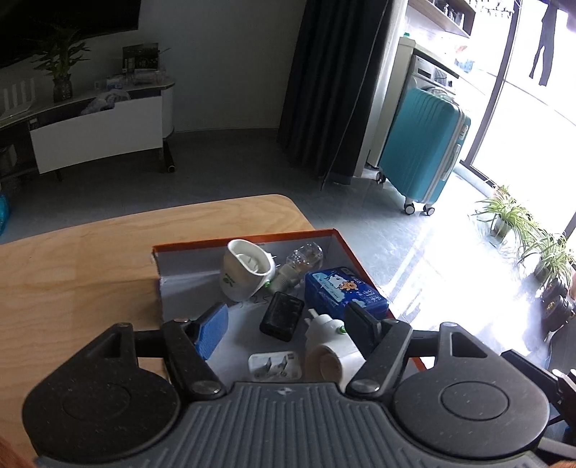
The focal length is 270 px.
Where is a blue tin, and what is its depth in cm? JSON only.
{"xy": [344, 293], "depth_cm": 23.9}
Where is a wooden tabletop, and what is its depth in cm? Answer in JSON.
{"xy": [79, 266], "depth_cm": 25.6}
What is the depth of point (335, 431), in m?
0.04
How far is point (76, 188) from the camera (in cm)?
92.7
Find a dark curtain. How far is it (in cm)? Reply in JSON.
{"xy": [335, 83], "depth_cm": 96.7}
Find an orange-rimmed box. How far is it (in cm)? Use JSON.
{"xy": [248, 241], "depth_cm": 27.9}
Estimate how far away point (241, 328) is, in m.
0.25
